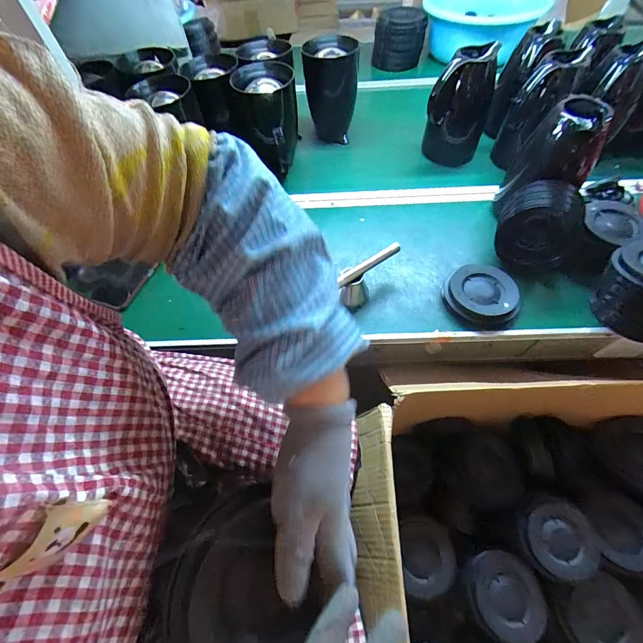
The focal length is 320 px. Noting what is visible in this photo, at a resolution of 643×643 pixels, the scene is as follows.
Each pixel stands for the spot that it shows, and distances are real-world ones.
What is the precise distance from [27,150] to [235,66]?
69.2 cm

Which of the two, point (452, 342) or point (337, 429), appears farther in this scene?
point (452, 342)

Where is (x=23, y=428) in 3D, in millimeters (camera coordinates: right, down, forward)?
(-154, 55, 166)

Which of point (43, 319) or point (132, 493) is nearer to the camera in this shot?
point (43, 319)

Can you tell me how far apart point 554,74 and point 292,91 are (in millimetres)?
512

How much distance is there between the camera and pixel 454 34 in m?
1.05

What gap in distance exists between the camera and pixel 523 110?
0.69m

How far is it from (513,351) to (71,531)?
2.241 ft

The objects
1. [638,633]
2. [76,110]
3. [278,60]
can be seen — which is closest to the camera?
[76,110]

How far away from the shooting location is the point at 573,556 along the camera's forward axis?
0.52 meters

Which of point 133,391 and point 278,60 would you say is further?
point 278,60

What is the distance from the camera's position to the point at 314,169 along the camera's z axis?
84.7 centimetres

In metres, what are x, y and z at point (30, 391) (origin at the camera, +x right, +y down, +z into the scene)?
(-0.156, 0.037, 0.171)

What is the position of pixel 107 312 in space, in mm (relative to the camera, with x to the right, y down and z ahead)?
(-159, -7, 237)

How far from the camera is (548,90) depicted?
2.130 feet

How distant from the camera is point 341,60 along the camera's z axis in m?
0.69

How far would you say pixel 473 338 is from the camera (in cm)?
52.7

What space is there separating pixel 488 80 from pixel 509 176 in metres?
0.24

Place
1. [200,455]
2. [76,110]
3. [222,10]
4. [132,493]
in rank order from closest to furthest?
[76,110] → [132,493] → [200,455] → [222,10]

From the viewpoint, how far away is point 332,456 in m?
0.23

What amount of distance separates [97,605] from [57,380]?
0.419 ft

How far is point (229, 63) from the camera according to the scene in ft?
2.26

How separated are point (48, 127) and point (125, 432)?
0.617ft
